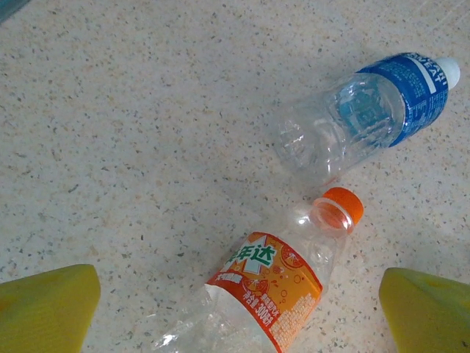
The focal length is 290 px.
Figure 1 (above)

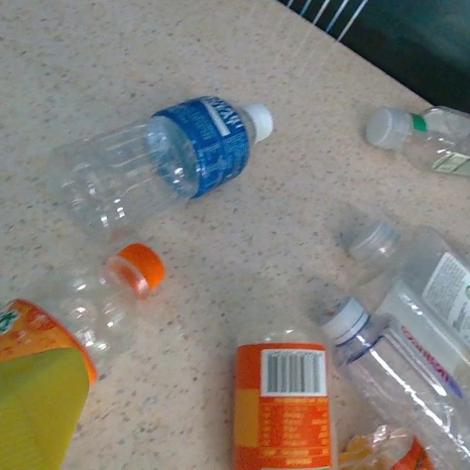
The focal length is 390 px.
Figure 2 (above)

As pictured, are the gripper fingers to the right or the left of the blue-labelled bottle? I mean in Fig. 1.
Left
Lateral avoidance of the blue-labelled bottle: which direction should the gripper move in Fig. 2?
Right
